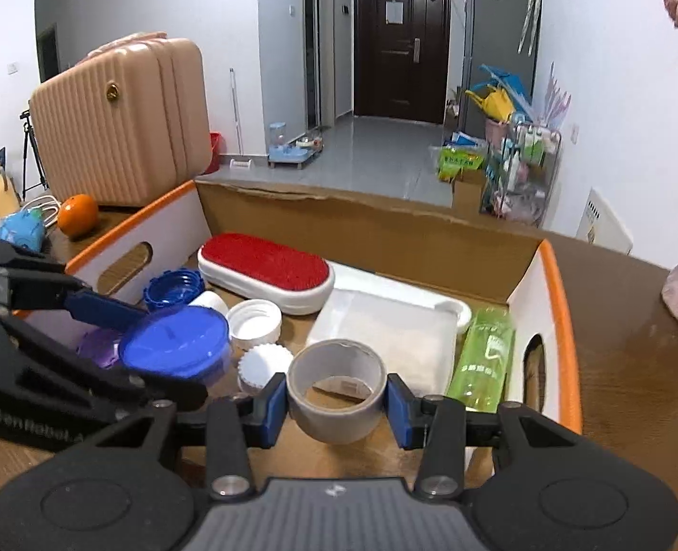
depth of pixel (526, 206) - 1718 millimeters.
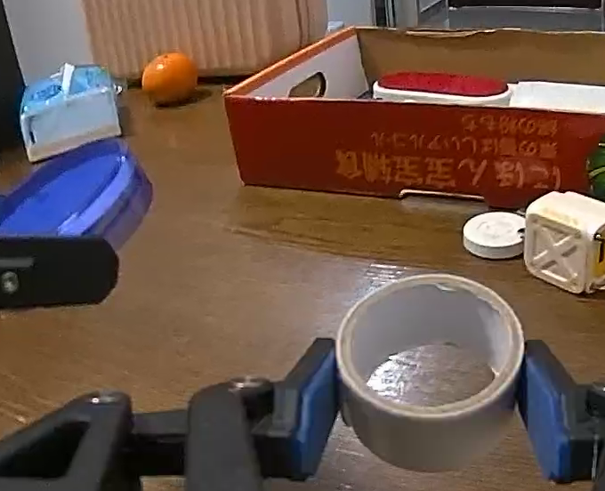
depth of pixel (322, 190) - 475 millimeters.
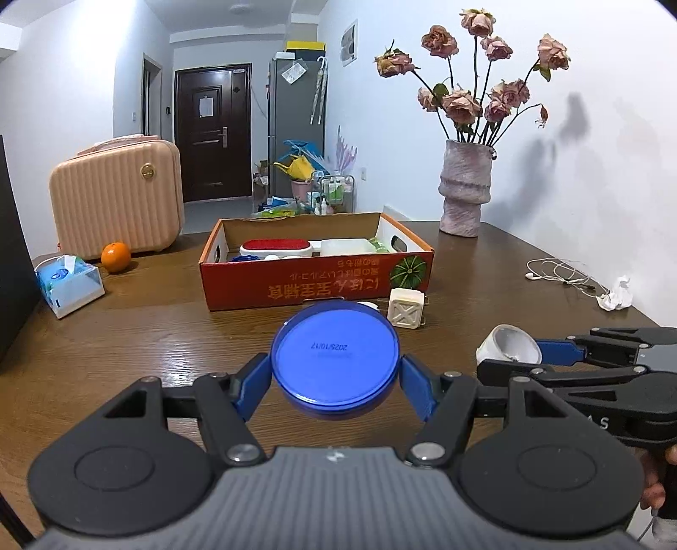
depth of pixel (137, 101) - 2461 millimeters.
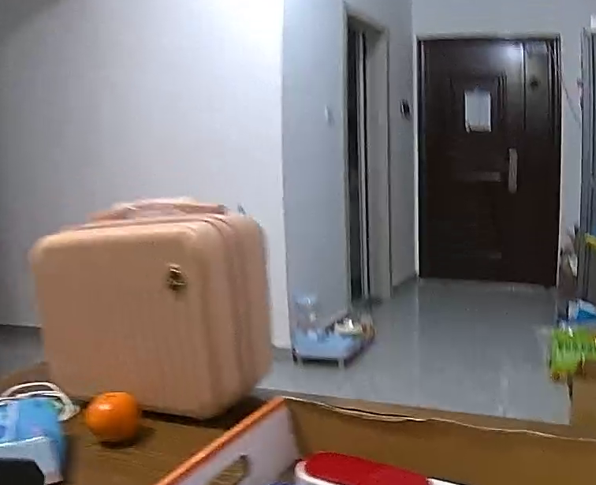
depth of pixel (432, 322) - 3728 millimeters.
